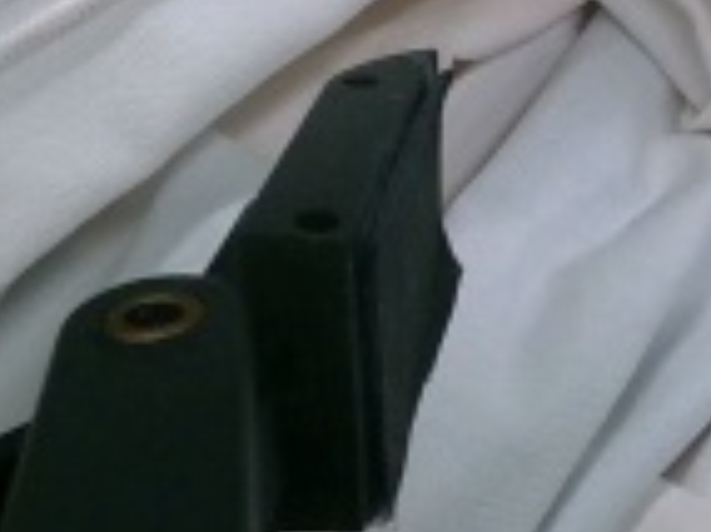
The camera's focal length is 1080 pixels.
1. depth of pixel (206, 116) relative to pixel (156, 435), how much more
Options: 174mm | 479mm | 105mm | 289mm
105mm
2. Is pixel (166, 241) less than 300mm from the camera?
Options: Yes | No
Yes
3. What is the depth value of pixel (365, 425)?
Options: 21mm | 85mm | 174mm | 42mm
85mm
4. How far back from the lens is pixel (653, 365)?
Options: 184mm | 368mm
184mm
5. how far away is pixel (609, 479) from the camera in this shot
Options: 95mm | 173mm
173mm
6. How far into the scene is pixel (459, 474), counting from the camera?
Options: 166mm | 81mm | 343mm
166mm
